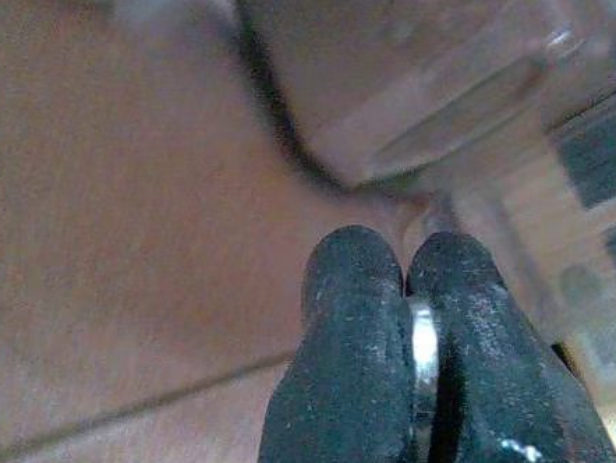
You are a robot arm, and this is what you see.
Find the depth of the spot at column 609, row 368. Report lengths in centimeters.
Approx. 26.5cm.
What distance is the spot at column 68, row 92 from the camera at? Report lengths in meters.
Approx. 0.154m.
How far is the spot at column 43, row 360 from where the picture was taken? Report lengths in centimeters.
Approx. 12.0cm.
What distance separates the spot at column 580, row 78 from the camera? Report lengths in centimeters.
Approx. 17.7cm.
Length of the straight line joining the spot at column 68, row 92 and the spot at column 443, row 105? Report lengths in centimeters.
Approx. 11.1cm.
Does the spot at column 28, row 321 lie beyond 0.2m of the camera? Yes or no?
No.
